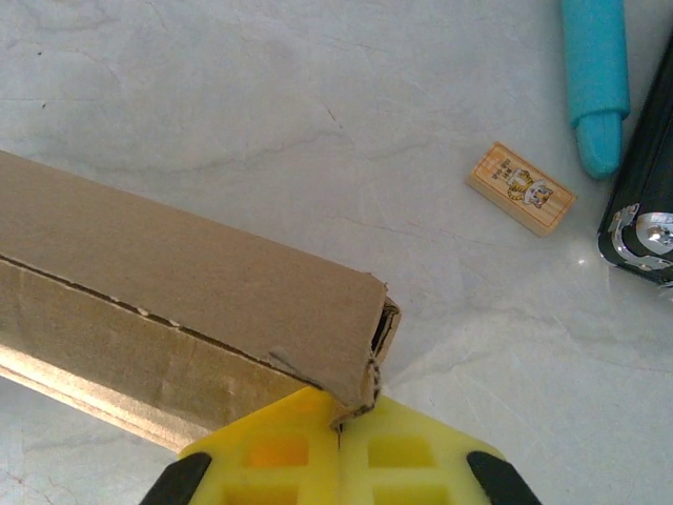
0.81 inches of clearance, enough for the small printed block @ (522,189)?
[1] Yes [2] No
2

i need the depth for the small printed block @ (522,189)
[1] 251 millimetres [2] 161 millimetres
1

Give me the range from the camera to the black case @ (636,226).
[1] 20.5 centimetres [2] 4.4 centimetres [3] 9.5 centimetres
1

